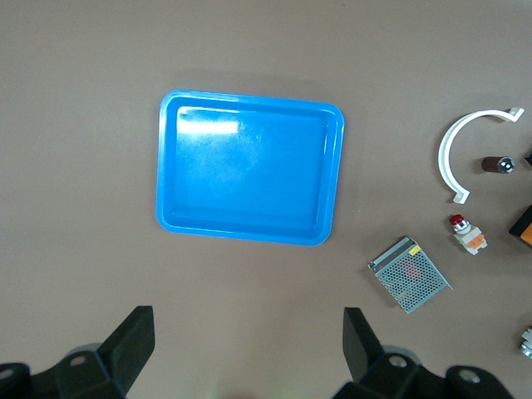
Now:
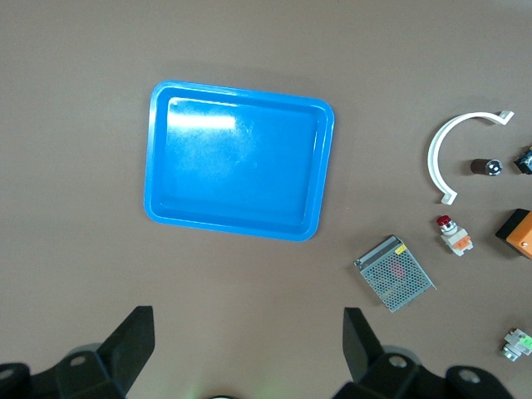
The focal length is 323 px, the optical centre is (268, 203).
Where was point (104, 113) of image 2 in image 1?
[113, 124]
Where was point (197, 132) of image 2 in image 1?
[207, 140]
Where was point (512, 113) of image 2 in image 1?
[522, 110]
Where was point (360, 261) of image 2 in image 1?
[374, 263]
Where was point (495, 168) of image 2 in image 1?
[507, 165]
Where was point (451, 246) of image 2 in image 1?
[465, 245]
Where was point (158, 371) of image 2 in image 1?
[174, 380]
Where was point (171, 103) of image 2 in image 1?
[180, 112]
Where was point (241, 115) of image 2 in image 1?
[250, 121]
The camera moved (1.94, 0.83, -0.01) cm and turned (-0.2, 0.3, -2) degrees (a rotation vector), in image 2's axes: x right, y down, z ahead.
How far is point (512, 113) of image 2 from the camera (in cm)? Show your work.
In image 1: (522, 110)
Lens distortion: small
Without the rotation = (522, 110) rotated by (0.2, -0.3, 2) degrees = (523, 118)
Shift in x = 523 − 512 = 11 px
Pixels from centre = 523 − 268 = 255 px
Depth = (focal length × move right − pixels from centre × move ahead) / shift = (323 × 1.94 − 255 × (-0.01)) / 11 = (626.62 − (-2.55)) / 11 = 629.17 / 11 = 57.2 cm
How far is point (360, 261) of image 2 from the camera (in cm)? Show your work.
In image 1: (374, 263)
Lens distortion: small
Without the rotation = (374, 263) rotated by (0.2, -0.3, 2) degrees = (370, 265)
Shift in x = 370 − 360 = 10 px
Pixels from centre = 370 − 268 = 102 px
Depth = (focal length × move right − pixels from centre × move ahead) / shift = (323 × 1.94 − 102 × (-0.01)) / 10 = (626.62 − (-1.02)) / 10 = 627.64 / 10 = 62.8 cm
